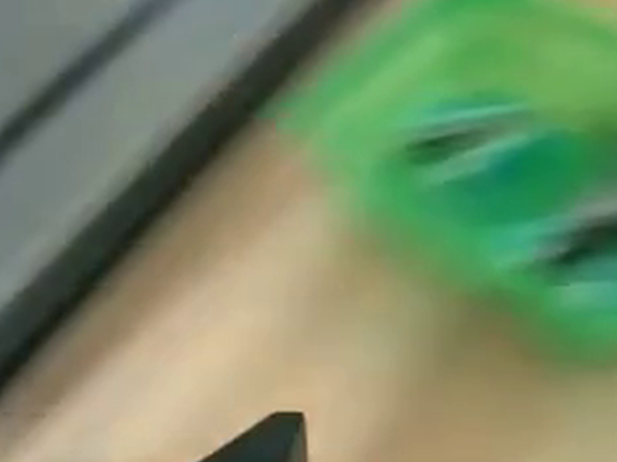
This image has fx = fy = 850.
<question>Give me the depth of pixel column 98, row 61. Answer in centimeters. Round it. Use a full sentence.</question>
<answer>The range from the camera to pixel column 98, row 61 is 166 cm.</answer>
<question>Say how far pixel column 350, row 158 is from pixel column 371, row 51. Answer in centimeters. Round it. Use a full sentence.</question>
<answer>The vector from pixel column 350, row 158 to pixel column 371, row 51 has a length of 7 cm.</answer>
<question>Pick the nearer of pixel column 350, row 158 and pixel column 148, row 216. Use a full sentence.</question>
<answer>Between pixel column 350, row 158 and pixel column 148, row 216, the one more in the foreground is pixel column 350, row 158.</answer>
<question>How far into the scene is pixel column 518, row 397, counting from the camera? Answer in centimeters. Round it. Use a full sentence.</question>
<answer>The range from the camera to pixel column 518, row 397 is 31 cm.</answer>
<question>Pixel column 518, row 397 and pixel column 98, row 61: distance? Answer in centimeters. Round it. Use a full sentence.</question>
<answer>Pixel column 518, row 397 and pixel column 98, row 61 sit about 147 cm from each other.</answer>
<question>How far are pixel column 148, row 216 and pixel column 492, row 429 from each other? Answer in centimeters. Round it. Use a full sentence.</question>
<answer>Pixel column 148, row 216 and pixel column 492, row 429 are 20 cm apart.</answer>
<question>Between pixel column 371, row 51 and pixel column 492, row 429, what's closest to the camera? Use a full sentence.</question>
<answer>Measured from the camera, the closer of pixel column 371, row 51 and pixel column 492, row 429 is pixel column 492, row 429.</answer>
